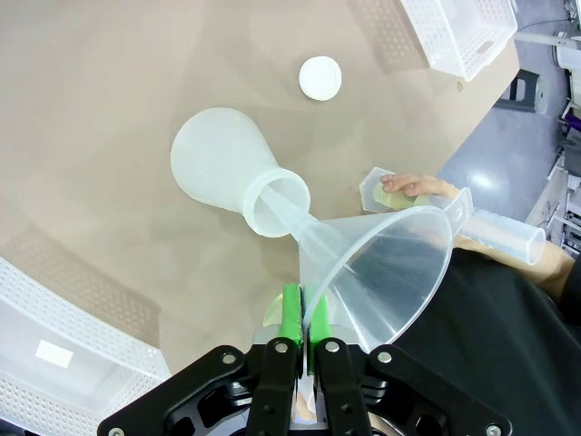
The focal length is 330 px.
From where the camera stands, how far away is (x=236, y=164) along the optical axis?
24.0cm

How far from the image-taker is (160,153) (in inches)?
12.75

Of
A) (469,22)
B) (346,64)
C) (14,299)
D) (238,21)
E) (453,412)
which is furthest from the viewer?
(469,22)

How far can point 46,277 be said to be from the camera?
303mm

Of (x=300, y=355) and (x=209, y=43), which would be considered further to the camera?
(x=209, y=43)

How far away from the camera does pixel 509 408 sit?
293 millimetres

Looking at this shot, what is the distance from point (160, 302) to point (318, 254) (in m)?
0.318

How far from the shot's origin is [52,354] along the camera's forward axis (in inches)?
13.13

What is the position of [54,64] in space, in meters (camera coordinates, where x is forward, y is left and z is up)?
(0.233, 0.231, 0.154)

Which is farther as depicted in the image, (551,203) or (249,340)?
(551,203)

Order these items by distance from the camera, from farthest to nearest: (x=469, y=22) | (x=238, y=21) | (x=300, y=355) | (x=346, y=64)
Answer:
(x=469, y=22) → (x=346, y=64) → (x=238, y=21) → (x=300, y=355)

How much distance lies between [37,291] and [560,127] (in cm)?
446.3

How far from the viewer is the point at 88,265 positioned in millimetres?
326

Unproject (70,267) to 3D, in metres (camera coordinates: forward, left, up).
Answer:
(0.315, 0.255, -0.052)

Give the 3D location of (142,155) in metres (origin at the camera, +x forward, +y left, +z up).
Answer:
(0.315, 0.157, 0.070)

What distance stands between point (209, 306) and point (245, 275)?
0.066 metres

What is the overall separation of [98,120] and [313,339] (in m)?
0.300

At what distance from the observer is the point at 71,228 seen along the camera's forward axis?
0.992 ft

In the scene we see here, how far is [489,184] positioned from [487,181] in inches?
3.25

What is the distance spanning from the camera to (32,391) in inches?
12.97

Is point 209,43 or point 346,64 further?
point 346,64

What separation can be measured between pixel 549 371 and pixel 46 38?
2.261ft

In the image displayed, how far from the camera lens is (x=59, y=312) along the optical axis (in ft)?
0.963
